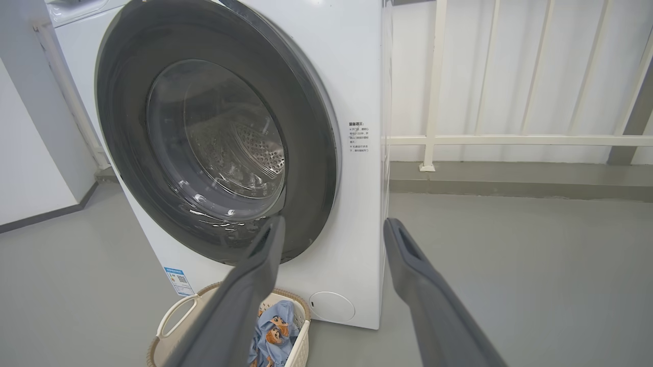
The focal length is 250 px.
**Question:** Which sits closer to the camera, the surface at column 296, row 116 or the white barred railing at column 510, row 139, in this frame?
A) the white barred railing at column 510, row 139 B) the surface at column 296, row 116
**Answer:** B

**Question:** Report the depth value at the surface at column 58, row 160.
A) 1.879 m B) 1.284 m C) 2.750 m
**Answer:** B

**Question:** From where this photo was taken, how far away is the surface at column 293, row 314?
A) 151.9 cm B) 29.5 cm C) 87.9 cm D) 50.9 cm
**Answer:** D

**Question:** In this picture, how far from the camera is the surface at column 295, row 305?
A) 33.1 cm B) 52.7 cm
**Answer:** B

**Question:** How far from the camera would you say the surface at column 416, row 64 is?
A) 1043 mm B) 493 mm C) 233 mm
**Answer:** A

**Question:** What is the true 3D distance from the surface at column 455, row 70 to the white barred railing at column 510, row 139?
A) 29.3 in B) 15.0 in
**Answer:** B

